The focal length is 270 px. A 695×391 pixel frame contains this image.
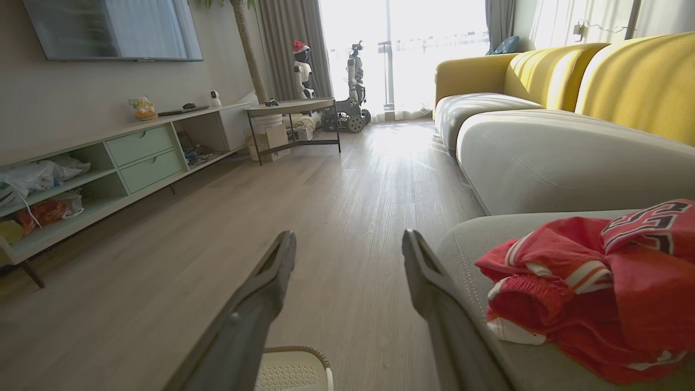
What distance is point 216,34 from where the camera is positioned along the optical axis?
102.78 inches

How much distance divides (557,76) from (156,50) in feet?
8.750

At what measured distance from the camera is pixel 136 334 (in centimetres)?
78.6

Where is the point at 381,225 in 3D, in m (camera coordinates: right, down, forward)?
(0.153, 0.132, 1.194)

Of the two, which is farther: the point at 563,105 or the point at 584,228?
the point at 563,105

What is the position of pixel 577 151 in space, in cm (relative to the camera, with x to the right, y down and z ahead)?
(64.1, -12.5, 73.6)

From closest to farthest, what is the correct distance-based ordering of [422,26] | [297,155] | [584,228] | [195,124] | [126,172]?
[584,228] → [126,172] → [195,124] → [297,155] → [422,26]

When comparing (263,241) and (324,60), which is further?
(324,60)

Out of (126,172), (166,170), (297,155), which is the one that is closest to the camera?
(126,172)

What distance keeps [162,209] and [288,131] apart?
1.417m

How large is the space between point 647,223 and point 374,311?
25.38 inches

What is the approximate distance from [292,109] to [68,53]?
4.397 ft

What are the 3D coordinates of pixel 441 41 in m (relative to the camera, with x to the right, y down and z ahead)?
(1.192, -1.960, 3.384)

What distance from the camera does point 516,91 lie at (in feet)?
6.993

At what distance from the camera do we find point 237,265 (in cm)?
104.8

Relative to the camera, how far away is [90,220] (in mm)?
1244

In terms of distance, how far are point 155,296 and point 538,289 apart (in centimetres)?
112.7

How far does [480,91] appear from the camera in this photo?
99.83 inches

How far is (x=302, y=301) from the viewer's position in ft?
2.737

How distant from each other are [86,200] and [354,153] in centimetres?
177.6

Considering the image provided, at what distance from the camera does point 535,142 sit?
86.7cm

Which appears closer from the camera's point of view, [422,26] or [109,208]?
[109,208]

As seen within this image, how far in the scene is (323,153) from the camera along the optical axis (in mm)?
2461
